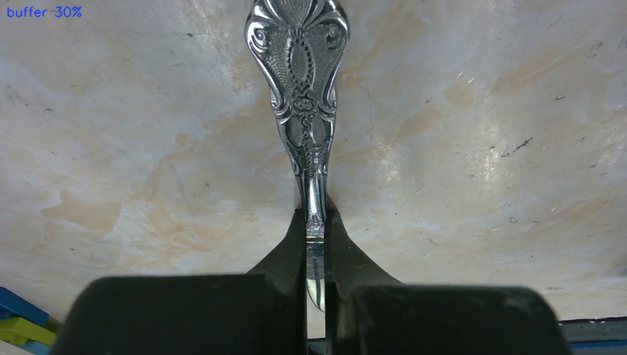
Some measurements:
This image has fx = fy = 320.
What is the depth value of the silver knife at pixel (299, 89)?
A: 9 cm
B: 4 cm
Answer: A: 9 cm
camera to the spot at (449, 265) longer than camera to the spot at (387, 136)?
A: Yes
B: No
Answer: A: Yes
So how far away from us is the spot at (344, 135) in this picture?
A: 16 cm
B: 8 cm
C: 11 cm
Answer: C: 11 cm
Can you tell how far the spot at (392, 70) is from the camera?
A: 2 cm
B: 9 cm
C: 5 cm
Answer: B: 9 cm
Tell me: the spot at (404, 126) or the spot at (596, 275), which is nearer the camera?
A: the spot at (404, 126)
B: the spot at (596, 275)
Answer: A: the spot at (404, 126)
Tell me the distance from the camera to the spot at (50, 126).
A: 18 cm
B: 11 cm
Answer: B: 11 cm
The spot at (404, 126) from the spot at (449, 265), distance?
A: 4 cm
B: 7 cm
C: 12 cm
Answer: C: 12 cm
